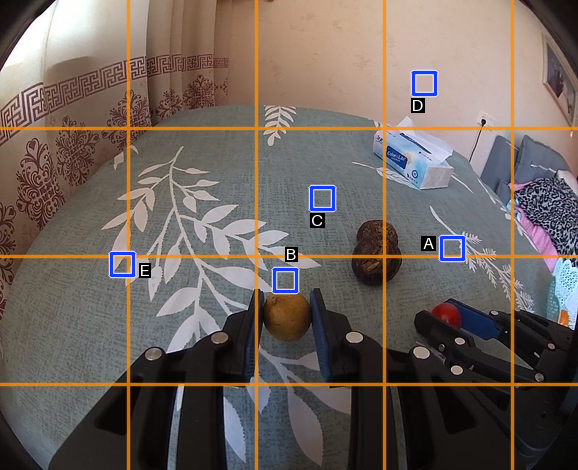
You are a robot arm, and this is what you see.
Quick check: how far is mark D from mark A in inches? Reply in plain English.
Straight line: 45 inches.

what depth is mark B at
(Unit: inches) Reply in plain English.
It's about 7 inches away.

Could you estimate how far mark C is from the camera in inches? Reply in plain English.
Around 9 inches.

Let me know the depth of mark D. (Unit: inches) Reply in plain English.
Depth: 31 inches.

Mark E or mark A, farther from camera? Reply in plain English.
The more distant is mark A.

